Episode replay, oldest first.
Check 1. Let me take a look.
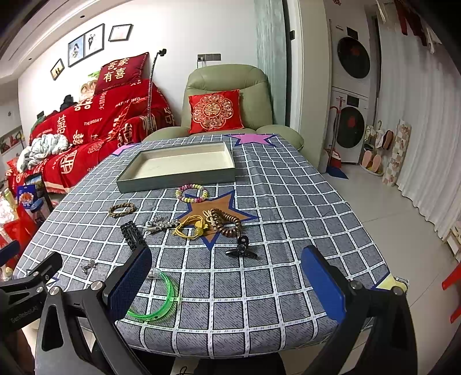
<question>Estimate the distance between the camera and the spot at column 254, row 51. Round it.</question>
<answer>151cm</answer>
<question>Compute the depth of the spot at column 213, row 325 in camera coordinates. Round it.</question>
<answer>16cm</answer>
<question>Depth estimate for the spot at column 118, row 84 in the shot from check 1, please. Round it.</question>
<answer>138cm</answer>
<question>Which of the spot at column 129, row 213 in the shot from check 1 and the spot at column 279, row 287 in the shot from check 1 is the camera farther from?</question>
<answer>the spot at column 129, row 213 in the shot from check 1</answer>
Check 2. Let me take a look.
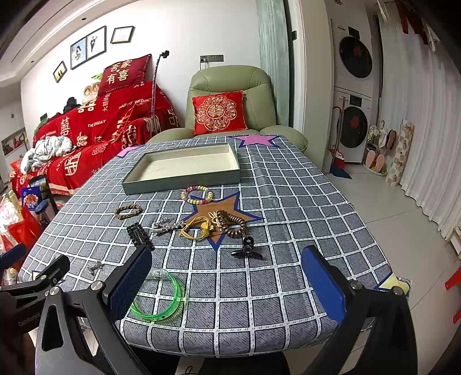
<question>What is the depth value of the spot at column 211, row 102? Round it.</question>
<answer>125cm</answer>
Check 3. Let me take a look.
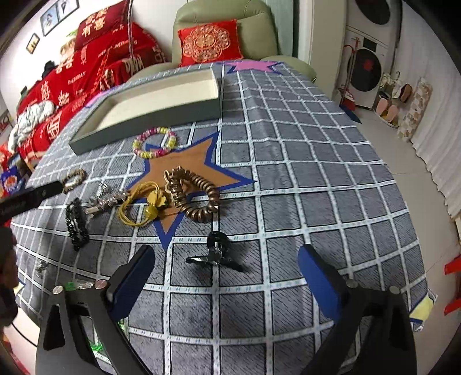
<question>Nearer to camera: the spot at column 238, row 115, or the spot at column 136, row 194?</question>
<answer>the spot at column 136, row 194</answer>
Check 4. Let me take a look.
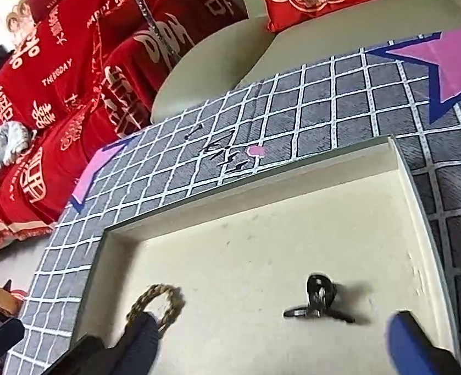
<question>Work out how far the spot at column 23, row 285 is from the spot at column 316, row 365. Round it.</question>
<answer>213cm</answer>
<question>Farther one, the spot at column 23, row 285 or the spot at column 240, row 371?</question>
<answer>the spot at column 23, row 285</answer>
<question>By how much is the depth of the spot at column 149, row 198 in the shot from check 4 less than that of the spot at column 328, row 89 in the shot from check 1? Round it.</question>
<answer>69cm</answer>
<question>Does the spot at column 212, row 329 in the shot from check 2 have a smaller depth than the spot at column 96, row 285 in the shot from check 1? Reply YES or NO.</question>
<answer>NO</answer>
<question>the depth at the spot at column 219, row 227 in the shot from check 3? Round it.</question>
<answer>15cm</answer>
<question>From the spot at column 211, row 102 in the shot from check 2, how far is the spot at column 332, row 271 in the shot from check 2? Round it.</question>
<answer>143cm</answer>
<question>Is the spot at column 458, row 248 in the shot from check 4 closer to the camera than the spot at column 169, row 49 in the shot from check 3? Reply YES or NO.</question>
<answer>YES</answer>
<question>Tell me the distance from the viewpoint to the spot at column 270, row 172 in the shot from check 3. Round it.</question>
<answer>18cm</answer>
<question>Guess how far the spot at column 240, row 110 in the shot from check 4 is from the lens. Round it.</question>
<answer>42cm</answer>
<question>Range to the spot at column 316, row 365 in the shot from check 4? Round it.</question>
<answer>18cm</answer>
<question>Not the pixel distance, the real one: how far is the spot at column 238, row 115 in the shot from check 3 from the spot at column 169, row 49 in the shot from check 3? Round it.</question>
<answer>174cm</answer>
